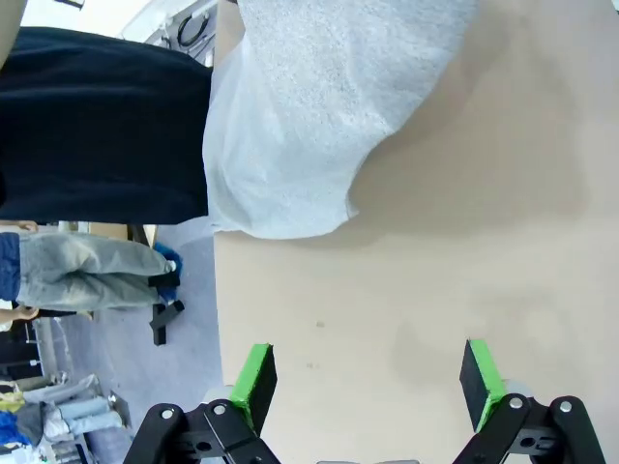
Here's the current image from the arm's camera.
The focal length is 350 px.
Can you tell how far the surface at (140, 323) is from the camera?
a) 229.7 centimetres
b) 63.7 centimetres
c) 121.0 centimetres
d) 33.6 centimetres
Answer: a) 229.7 centimetres
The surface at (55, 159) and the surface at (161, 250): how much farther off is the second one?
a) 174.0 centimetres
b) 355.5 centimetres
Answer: a) 174.0 centimetres
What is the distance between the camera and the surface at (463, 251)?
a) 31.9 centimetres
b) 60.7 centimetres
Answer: a) 31.9 centimetres
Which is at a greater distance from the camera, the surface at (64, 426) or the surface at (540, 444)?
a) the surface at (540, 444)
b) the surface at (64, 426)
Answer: b) the surface at (64, 426)
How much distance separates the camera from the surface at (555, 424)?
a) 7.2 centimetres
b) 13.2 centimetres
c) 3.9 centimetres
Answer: a) 7.2 centimetres
